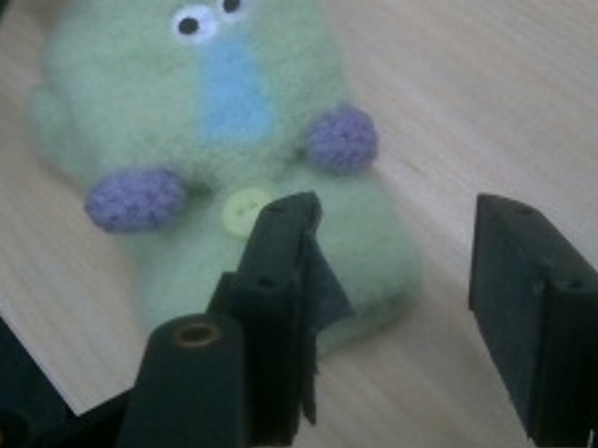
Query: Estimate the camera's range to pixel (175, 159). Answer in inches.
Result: 5.1 inches.
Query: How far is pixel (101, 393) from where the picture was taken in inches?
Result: 5.4 inches.
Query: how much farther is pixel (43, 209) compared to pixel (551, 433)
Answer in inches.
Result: 3.2 inches.
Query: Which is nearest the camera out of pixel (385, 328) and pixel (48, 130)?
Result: Pixel (385, 328).
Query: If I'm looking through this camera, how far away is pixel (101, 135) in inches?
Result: 5.3 inches.
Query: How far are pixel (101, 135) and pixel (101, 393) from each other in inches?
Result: 2.3 inches.
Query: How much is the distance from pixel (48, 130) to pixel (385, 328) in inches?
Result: 4.0 inches.
